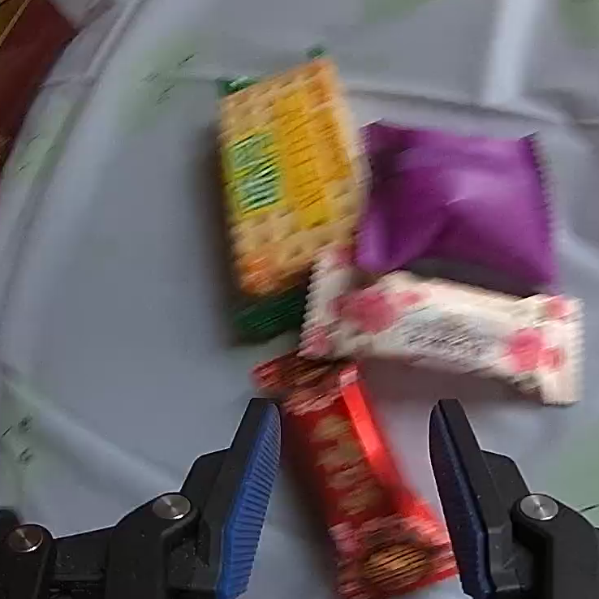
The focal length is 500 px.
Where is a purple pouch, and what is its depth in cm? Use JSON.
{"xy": [456, 200], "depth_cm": 13.7}
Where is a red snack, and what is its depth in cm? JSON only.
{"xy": [389, 545], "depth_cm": 12.3}
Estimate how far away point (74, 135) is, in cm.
22.6
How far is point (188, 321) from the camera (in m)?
0.179
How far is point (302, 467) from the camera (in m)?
0.149
